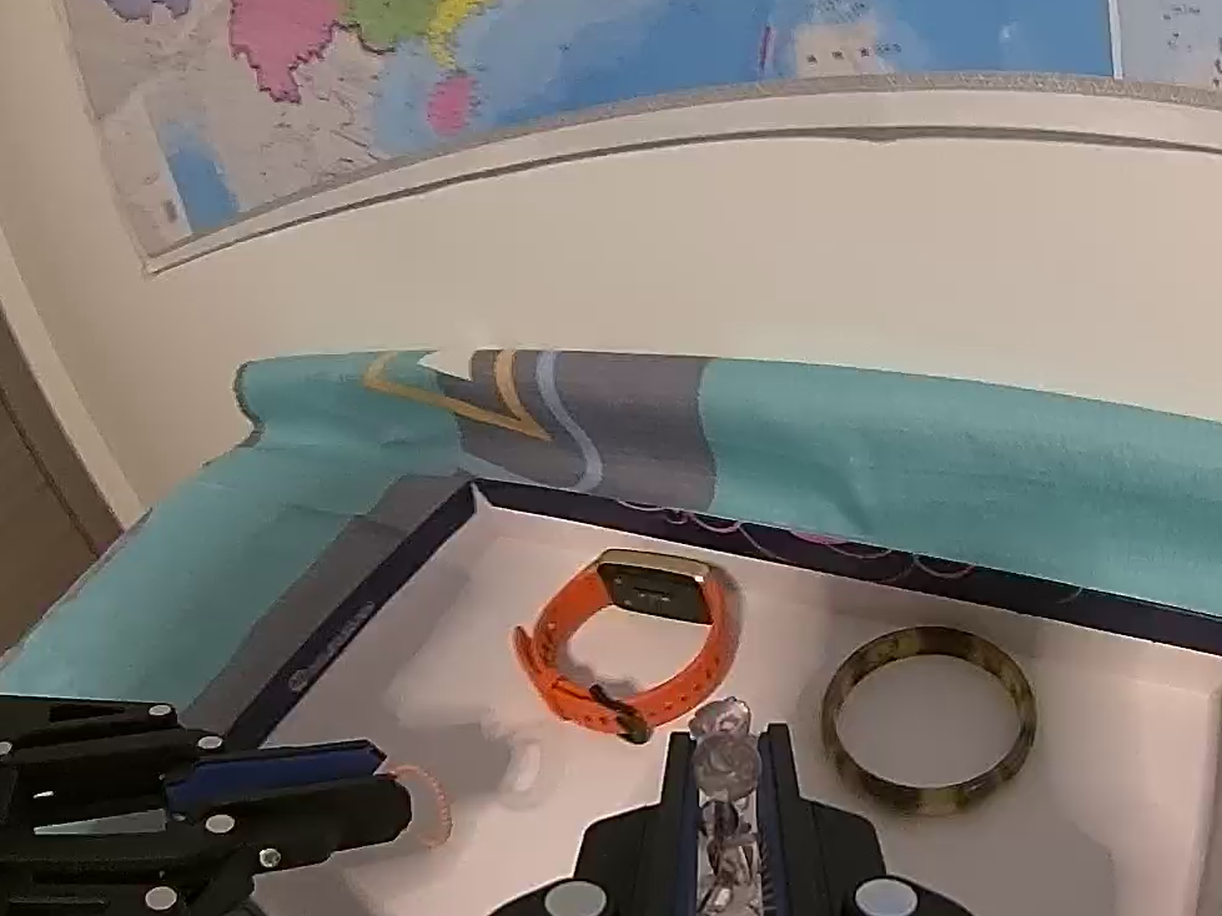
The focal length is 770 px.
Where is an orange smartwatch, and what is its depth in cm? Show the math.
Pixel: (650, 584)
Edges: (553, 712), (719, 571)
Span in the image = sqrt((719 - 553)**2 + (712 - 571)**2) = 218 px
Physical span ~ 6.9 cm
Depth = focal length * physical span / span in the image = 770 * 6.9 / 218 = 24.4 cm
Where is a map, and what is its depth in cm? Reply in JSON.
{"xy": [428, 10], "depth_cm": 25.9}
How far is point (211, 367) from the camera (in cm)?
59.5
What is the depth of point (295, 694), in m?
0.248
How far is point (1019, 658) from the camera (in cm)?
21.9
